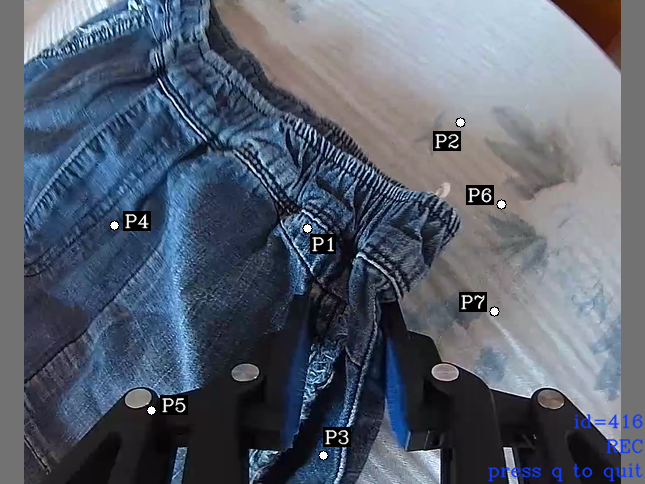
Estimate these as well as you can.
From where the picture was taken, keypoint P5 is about 6.6 cm away.
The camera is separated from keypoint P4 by 15.8 cm.
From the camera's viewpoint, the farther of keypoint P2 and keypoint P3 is keypoint P2.
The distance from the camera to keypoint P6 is 15.8 cm.
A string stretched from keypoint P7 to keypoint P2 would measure 10.3 cm.
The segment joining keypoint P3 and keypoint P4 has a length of 14.3 cm.
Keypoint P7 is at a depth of 14.2 cm.
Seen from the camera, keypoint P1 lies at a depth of 13.9 cm.
